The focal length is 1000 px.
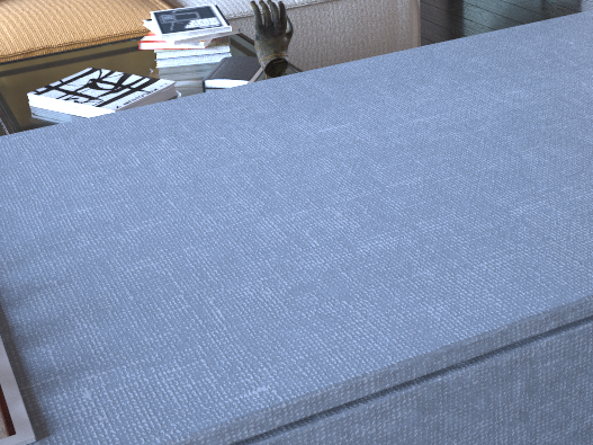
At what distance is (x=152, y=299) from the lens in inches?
30.5

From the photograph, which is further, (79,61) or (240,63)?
(79,61)

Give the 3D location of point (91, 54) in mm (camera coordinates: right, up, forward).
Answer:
(-595, 488, 2896)

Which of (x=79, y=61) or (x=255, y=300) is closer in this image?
(x=255, y=300)

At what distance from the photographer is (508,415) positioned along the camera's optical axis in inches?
29.1

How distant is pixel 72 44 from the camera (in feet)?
10.6

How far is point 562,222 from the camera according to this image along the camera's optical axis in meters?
0.84

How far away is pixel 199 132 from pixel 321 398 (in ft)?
1.62

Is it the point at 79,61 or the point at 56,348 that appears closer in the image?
the point at 56,348

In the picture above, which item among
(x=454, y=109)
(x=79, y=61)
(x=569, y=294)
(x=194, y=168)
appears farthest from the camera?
(x=79, y=61)

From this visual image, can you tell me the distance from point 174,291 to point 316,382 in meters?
0.17

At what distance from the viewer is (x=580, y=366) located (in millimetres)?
753

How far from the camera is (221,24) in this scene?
2731 mm

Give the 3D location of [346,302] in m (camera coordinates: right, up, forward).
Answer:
(0.04, -0.06, 0.75)

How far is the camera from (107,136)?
109 cm

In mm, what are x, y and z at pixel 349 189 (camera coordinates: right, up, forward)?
(49, 30, 925)

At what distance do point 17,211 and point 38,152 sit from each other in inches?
5.7

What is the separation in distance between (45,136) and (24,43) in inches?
87.6

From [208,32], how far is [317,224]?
1927 millimetres

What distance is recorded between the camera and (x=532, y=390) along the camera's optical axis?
741 mm

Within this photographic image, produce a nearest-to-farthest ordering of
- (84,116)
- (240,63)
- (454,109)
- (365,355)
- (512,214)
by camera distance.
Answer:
(365,355)
(512,214)
(454,109)
(84,116)
(240,63)

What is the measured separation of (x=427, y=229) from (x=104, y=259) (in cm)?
27

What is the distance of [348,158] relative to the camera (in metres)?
0.99
